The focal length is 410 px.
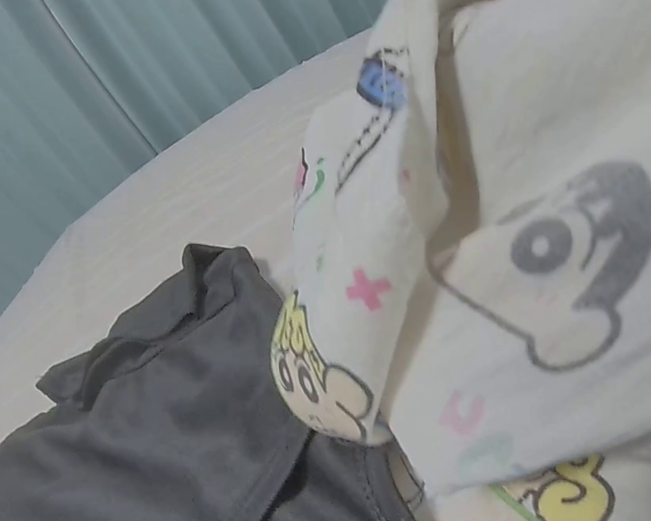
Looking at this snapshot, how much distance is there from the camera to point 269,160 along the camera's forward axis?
0.429 m

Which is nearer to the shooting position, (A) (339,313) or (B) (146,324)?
(A) (339,313)

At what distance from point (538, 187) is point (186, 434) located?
0.162 meters

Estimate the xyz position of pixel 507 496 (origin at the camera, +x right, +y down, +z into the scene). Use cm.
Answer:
(4.3, 5.7, 8.3)

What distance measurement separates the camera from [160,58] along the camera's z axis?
4.511 feet

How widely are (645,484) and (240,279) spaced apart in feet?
0.650

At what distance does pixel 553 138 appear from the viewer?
0.223ft

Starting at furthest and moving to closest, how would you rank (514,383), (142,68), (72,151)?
(72,151) > (142,68) > (514,383)

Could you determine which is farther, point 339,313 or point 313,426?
point 313,426

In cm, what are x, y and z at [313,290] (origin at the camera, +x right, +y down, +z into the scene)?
(-0.3, 0.6, 9.2)

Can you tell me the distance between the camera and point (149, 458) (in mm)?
185

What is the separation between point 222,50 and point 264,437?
4.926ft

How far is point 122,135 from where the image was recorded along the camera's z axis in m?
1.505

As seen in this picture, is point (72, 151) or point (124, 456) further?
point (72, 151)

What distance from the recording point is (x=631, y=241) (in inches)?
1.91

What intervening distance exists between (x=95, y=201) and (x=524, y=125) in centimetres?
187.3

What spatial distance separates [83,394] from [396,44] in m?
0.256

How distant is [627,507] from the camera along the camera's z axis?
0.198 feet

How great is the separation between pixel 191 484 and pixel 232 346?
6.5 cm

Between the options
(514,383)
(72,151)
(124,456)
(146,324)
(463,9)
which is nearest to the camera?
(514,383)

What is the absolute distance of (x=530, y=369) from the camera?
61mm

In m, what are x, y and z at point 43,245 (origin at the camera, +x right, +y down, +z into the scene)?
(-1.277, -0.107, 1.744)

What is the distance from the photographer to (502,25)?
0.244 ft
